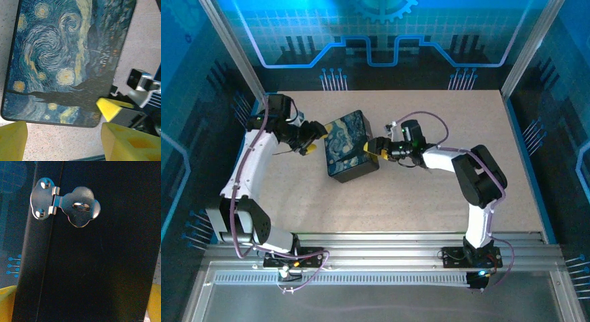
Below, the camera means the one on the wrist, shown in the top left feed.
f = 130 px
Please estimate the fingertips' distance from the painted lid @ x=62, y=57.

about 13.2 centimetres

